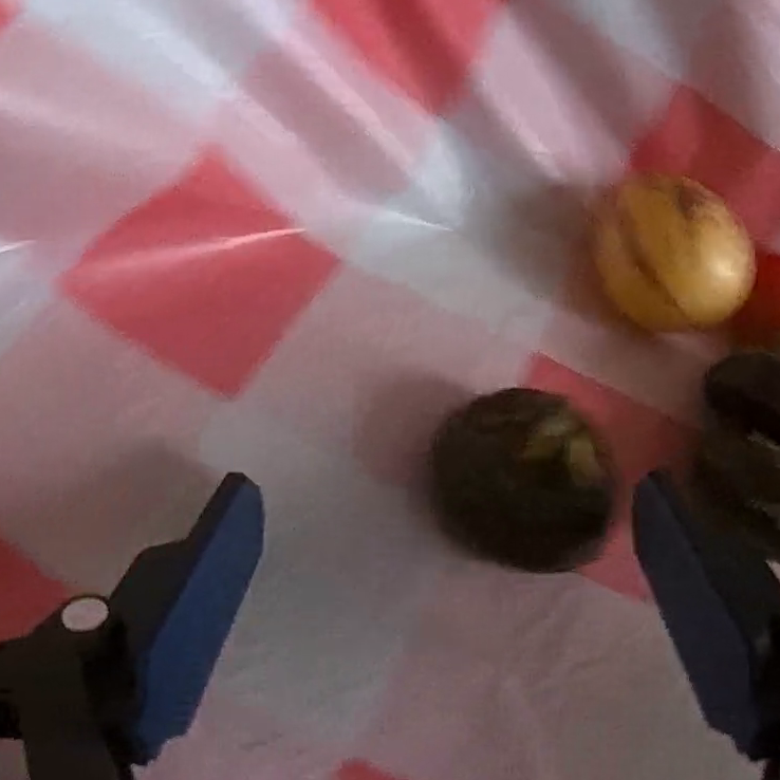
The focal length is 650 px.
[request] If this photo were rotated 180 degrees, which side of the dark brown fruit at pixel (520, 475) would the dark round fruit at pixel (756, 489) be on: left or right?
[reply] Left
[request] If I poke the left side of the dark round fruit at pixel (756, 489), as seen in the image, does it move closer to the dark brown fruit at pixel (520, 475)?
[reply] No
